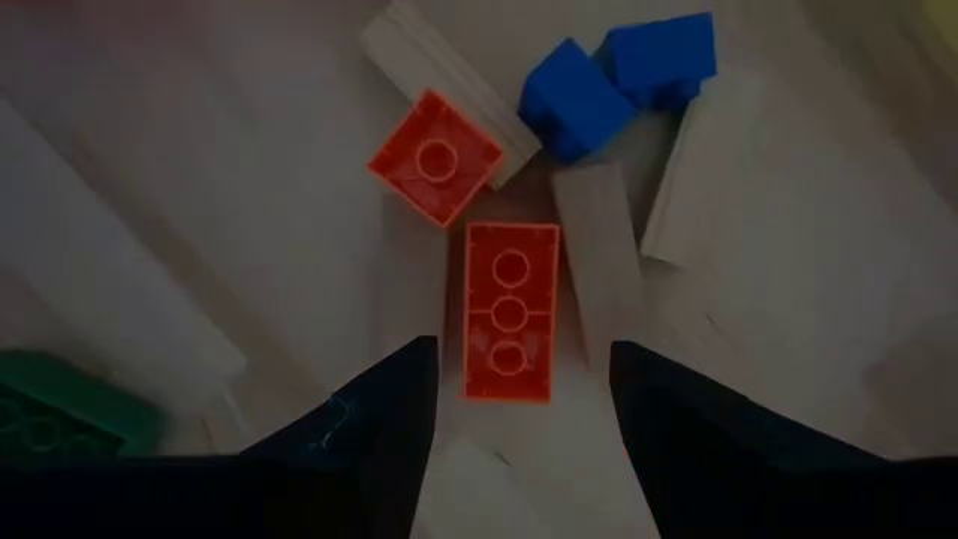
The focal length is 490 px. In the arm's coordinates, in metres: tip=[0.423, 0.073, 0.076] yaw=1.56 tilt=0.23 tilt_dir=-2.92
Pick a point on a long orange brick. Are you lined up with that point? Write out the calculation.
Long orange brick: pixel (511, 312)
Going straight down, the gripper lands at: (523, 300)
Error right in the image ≈ -0.004 m
Error up in the image ≈ -0.004 m
Image right, in the arm's axes = (cos(yaw), sin(yaw)) = (cos(1.56), sin(1.56)) = (0.011, 1.000)
Image up, in the arm's axes = (-sin(yaw), cos(yaw)) = (-1.000, 0.011)
Move = error right × image right + error up × image up = -0.004 × (0.011, 1.000) + (-0.004) × (-1.000, 0.011) = (0.004, -0.004) m
Target = tip + move = (0.423, 0.073) + (0.004, -0.004) = (0.427, 0.069) m
Distance to move = √(0.004² + (-0.004)²) = 0.006 m
Lined up (within 0.02 m)? 0.006 < 0.02, so yes
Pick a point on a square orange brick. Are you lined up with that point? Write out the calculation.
Square orange brick: pixel (436, 157)
Going straight down, the gripper lands at: (523, 300)
Error right in the image ≈ -0.029 m
Error up in the image ≈ 0.048 m
Image right, in the arm's axes = (cos(yaw), sin(yaw)) = (cos(1.56), sin(1.56)) = (0.011, 1.000)
Image up, in the arm's axes = (-sin(yaw), cos(yaw)) = (-1.000, 0.011)
Move = error right × image right + error up × image up = -0.029 × (0.011, 1.000) + 0.048 × (-1.000, 0.011) = (-0.048, -0.028) m
Target = tip + move = (0.423, 0.073) + (-0.048, -0.028) = (0.375, 0.045) m
Distance to move = √((-0.048)² + (-0.028)²) = 0.056 m
Lined up (within 0.02 m)? 0.056 ≥ 0.02, so no
